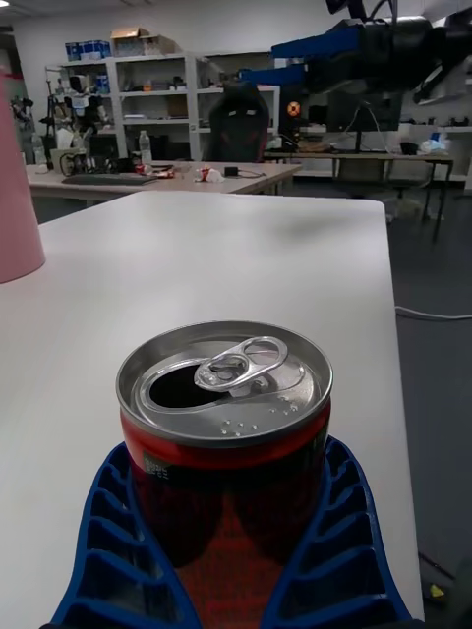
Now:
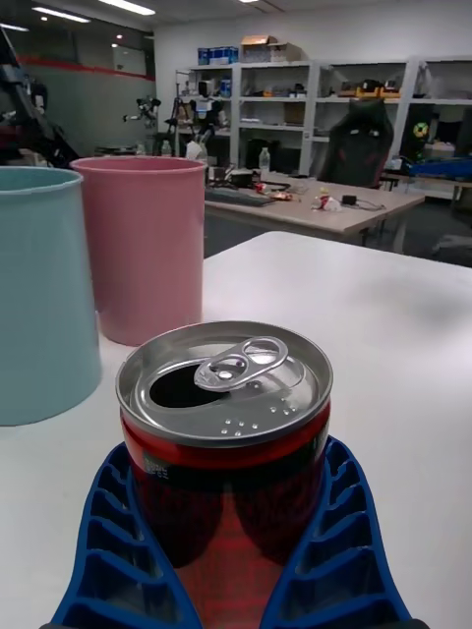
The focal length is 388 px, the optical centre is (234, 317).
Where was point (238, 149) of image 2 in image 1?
[126, 148]
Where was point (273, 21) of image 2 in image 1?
[141, 13]
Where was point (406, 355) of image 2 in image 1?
[262, 259]
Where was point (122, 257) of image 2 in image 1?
out of view
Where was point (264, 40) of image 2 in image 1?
[134, 33]
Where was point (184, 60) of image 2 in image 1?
[52, 56]
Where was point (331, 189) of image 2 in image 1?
[215, 165]
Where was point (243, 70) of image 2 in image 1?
[117, 64]
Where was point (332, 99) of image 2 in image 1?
[212, 90]
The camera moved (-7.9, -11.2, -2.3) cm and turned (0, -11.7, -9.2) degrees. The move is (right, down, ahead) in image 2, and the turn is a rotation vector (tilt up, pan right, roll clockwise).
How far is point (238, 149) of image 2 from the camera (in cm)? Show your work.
Match in image 1: (126, 148)
Lens distortion: small
Corrected for the turn = (126, 148) rotated by (0, 11.7, 9.2) degrees = (235, 144)
Disparity in y = 144 - 149 = -5 px, too small to triangulate
Depth ≈ 738.6 cm
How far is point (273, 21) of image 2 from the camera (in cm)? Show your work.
Match in image 1: (141, 13)
Lens distortion: small
Corrected for the turn = (141, 13) rotated by (0, 11.7, 9.2) degrees = (270, 13)
Disparity in y = 13 - 21 = -8 px, too small to triangulate
Depth ≈ 641.1 cm
